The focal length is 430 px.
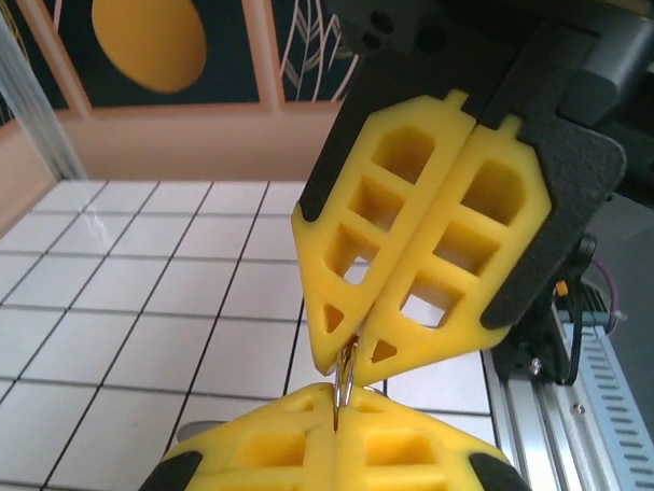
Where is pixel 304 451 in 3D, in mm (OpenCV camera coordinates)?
(-3, 32, 65)

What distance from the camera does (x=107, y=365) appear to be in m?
0.47

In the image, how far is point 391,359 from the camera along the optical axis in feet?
0.30

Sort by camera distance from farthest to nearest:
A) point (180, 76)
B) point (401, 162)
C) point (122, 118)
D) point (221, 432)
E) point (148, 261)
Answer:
point (122, 118)
point (180, 76)
point (148, 261)
point (401, 162)
point (221, 432)

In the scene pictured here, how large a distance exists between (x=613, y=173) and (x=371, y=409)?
0.200 ft

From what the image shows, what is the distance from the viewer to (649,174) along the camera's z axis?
104 mm

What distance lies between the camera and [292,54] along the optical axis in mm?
654

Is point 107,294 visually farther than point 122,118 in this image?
No

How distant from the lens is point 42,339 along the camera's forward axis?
1.643 ft

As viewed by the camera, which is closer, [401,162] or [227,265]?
[401,162]

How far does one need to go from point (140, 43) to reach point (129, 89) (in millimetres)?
86

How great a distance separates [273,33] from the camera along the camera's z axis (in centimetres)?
63.9

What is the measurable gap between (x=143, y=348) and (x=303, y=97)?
450 millimetres

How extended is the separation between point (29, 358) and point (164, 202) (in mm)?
306

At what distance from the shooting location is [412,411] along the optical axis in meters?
0.08

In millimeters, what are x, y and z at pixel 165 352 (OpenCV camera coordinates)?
(-182, 121, 475)

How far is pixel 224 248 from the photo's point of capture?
1.984 feet
